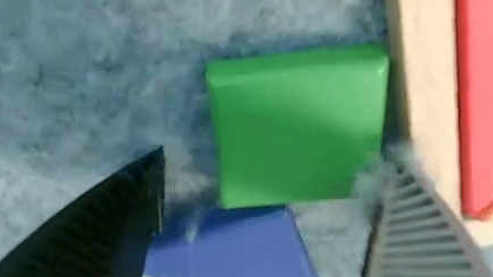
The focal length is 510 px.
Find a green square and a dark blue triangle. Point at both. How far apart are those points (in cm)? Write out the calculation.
Green square: pixel (295, 126), depth ≈ 10.5 cm
Dark blue triangle: pixel (244, 258), depth ≈ 12.6 cm
Offset in the image plane ≈ 3.5 cm
Depth offset = 12.6 − 10.5 = 2.1 cm
Straight-line distance = √(offset in the image plane² + depth offset²) = √(3.5² + 2.1²) = 4.1 cm
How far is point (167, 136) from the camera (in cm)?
11.8
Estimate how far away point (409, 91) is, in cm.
10.0
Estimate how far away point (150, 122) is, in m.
0.12
